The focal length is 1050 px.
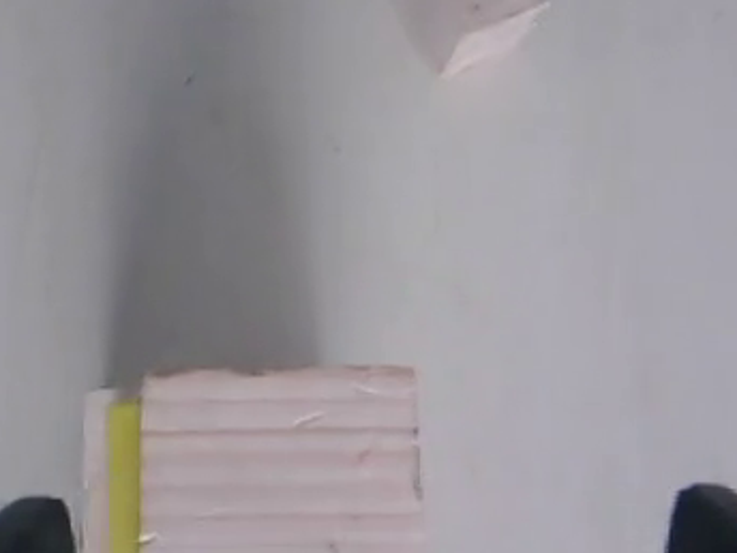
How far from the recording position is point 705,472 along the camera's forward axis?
406 millimetres

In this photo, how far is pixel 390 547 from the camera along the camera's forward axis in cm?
18.6

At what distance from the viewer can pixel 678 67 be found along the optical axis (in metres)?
0.45

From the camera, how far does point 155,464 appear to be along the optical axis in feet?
0.59

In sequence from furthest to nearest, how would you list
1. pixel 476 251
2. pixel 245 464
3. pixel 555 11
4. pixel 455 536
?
pixel 555 11
pixel 476 251
pixel 455 536
pixel 245 464

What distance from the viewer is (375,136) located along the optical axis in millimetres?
413

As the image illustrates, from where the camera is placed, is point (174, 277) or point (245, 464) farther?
point (174, 277)

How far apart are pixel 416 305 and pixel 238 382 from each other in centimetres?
21.7

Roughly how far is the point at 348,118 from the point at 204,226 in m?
0.07

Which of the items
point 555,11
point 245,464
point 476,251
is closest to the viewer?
point 245,464

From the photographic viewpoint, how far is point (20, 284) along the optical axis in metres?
0.37

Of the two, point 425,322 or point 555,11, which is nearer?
point 425,322

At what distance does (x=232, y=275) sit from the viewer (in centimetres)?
38.9

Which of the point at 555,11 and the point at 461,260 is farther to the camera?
the point at 555,11

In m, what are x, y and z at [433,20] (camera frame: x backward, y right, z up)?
(-0.401, 0.025, 0.097)

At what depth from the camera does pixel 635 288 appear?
0.42 m

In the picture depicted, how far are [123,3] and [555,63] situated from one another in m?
0.17

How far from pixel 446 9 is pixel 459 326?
0.12 metres

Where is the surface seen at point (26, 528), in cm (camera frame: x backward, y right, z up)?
(-10.3, -3.3, -2.5)

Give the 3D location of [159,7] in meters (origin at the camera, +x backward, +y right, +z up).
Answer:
(-0.409, -0.081, 0.104)

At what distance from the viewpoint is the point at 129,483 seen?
22.2 centimetres

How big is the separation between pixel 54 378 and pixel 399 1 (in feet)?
0.65

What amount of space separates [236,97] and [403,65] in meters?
0.07
